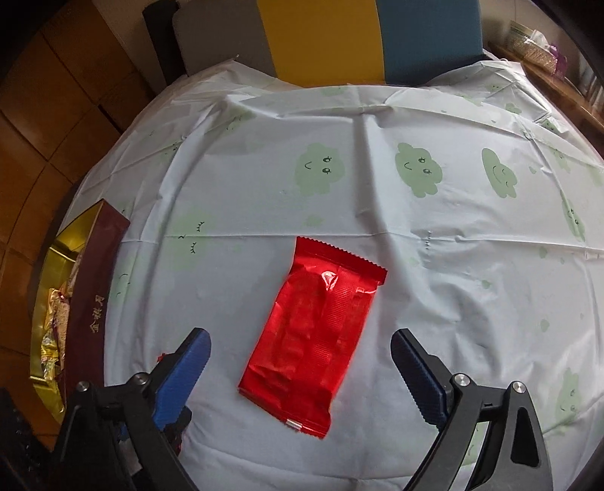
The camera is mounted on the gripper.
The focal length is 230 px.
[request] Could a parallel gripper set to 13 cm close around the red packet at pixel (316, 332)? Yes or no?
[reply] Yes
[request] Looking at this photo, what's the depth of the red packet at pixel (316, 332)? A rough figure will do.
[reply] 13 cm
